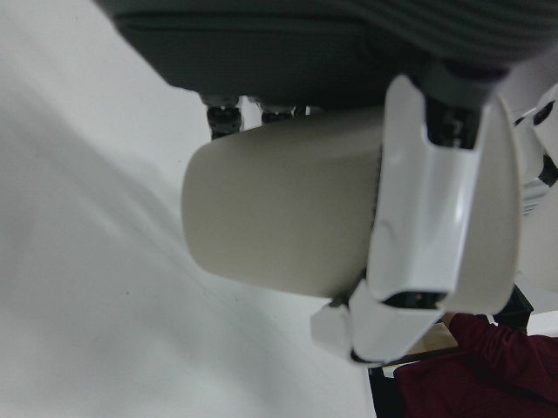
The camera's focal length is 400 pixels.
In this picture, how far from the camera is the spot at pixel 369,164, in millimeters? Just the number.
102

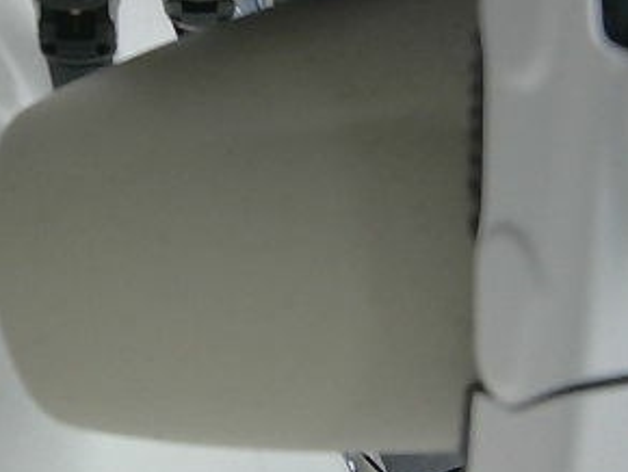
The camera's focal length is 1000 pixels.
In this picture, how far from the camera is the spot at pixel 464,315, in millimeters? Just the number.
106

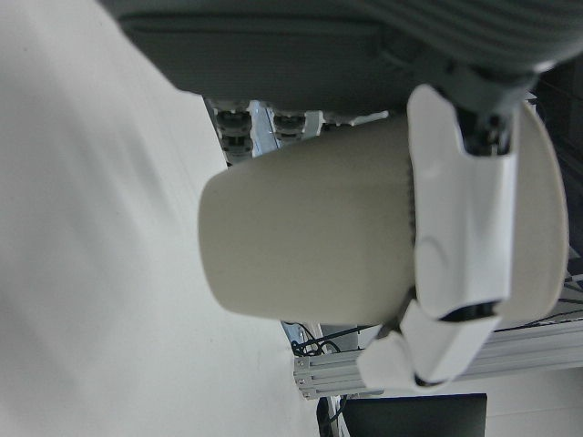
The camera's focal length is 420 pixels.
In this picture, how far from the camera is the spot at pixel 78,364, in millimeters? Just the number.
227

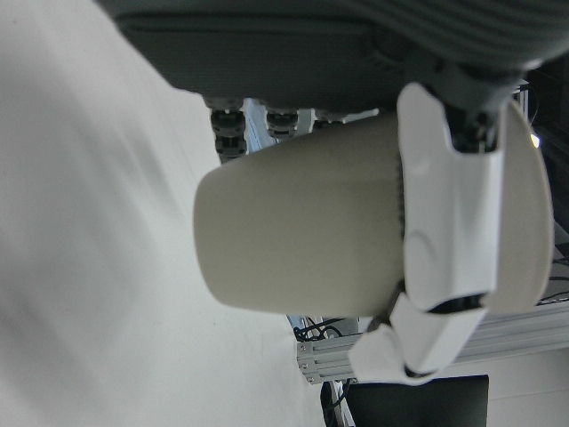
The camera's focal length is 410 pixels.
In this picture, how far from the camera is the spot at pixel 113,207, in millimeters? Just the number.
246

